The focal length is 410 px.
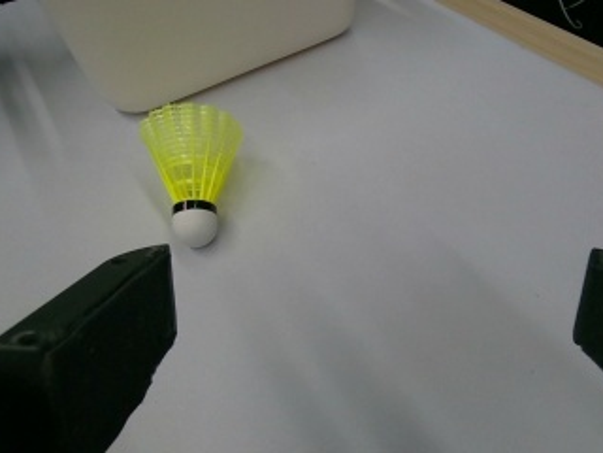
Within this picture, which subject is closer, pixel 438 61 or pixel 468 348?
pixel 468 348

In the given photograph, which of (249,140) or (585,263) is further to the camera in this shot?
(249,140)

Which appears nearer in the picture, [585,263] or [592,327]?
[592,327]

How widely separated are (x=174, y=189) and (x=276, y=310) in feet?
0.315

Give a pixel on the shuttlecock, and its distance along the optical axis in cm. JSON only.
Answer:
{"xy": [193, 170], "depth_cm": 25.3}

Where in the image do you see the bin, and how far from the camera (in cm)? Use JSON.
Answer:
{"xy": [196, 36], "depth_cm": 31.3}

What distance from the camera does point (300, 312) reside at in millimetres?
228

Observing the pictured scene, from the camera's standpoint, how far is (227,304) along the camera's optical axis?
0.235m

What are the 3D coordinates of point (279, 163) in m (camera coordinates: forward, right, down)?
(0.300, -0.015, -0.046)

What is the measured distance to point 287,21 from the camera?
345 mm

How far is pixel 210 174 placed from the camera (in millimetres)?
257

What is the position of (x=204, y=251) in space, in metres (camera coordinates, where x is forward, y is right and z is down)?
(0.259, -0.059, 0.016)

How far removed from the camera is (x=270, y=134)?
31.9 cm

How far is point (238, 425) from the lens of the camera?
197 millimetres

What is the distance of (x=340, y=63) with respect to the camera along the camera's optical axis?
1.216ft

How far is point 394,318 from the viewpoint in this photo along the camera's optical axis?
221mm

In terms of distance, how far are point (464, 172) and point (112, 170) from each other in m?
0.254

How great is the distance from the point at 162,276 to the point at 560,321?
0.216 meters

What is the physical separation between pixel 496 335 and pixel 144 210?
0.759 ft
